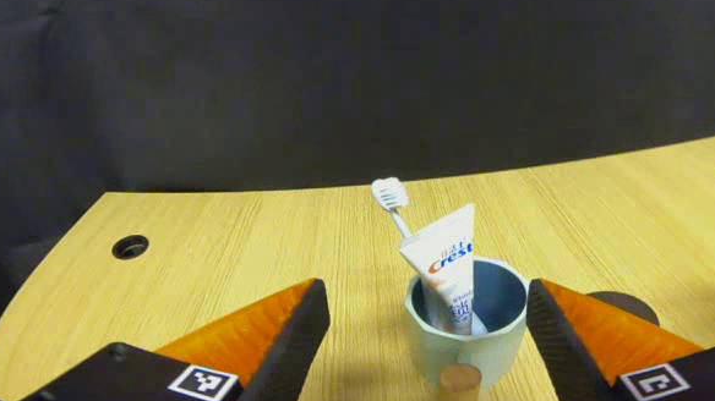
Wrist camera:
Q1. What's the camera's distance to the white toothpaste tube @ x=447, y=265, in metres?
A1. It's 0.208 metres away.

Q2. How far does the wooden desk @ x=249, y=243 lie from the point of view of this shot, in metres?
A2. Close to 0.491 metres.

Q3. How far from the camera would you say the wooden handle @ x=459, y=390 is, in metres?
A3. Depth: 0.187 metres.

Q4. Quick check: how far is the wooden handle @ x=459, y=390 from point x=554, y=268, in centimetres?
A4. That's roughly 25.4 centimetres.

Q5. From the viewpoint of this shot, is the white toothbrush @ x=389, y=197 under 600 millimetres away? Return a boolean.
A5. True

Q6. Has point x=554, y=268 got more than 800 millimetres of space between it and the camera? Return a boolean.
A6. False

